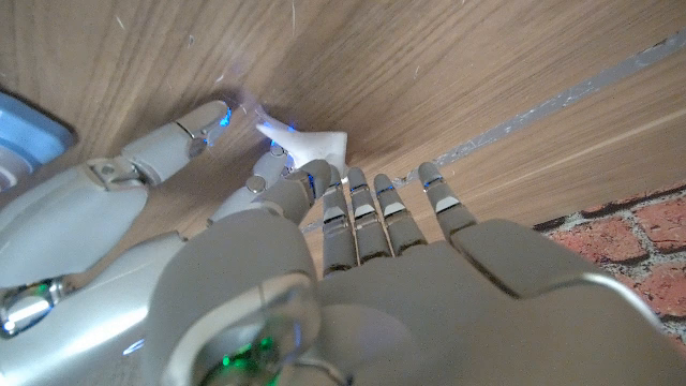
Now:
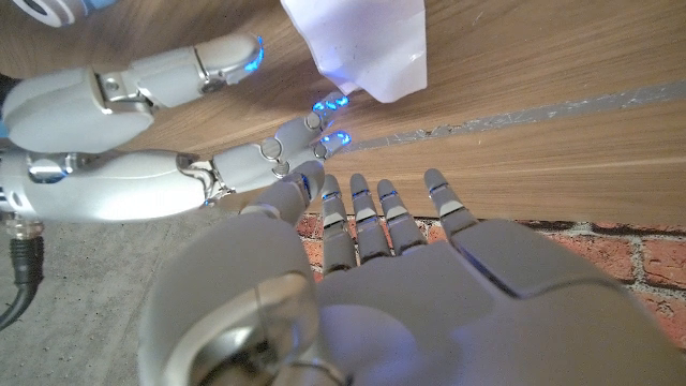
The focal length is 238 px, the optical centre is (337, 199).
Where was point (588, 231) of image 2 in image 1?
[581, 219]
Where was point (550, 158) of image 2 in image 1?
[520, 166]
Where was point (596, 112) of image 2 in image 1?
[544, 116]
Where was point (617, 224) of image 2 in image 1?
[603, 204]
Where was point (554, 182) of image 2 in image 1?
[532, 187]
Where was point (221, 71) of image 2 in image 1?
moved
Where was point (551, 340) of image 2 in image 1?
on the gripper
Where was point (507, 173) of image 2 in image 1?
[487, 192]
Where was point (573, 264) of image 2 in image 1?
on the gripper
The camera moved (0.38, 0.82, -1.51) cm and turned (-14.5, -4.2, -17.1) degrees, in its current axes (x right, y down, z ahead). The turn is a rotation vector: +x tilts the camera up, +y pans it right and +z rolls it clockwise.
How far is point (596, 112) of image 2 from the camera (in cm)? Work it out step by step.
Same point in image 1: (544, 116)
Lens distortion: small, but non-square pixels can throw off triangulation
Depth ≈ 19.4 cm
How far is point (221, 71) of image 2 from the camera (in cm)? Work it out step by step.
Same point in image 1: it moved, so can't triangulate
Depth ≈ 11.5 cm
